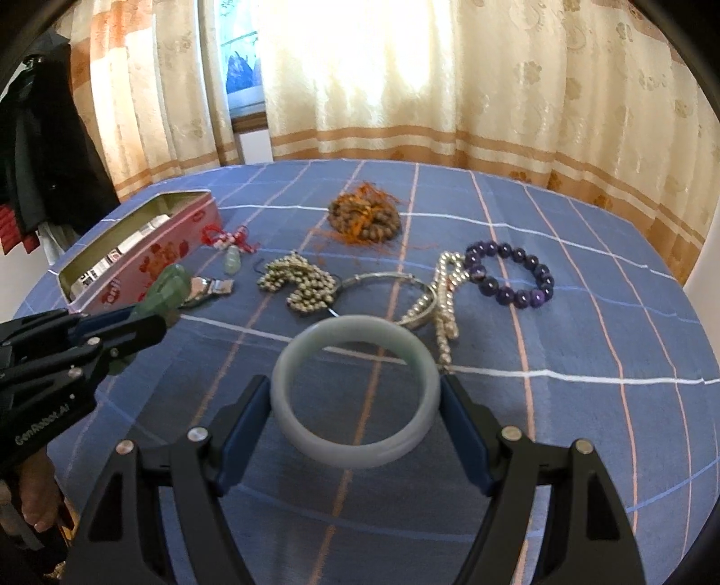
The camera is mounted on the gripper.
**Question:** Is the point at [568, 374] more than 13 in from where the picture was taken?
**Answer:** no

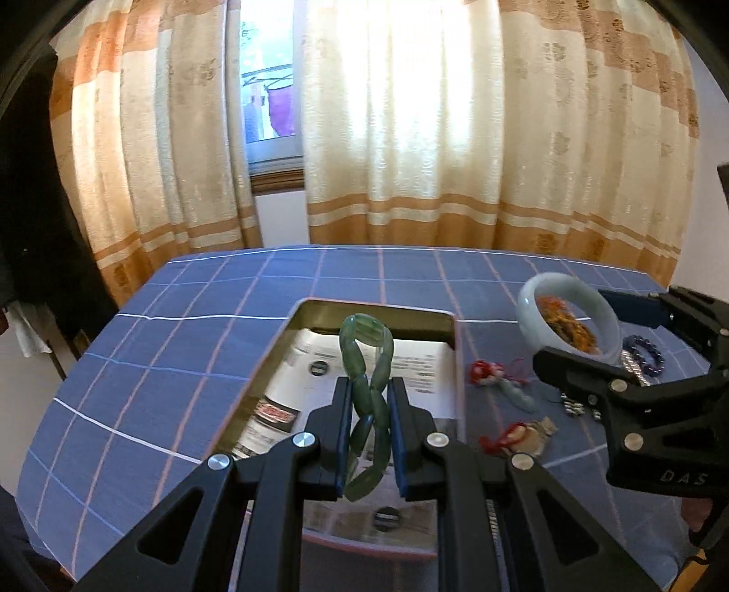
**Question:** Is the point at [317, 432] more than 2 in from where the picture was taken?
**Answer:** yes

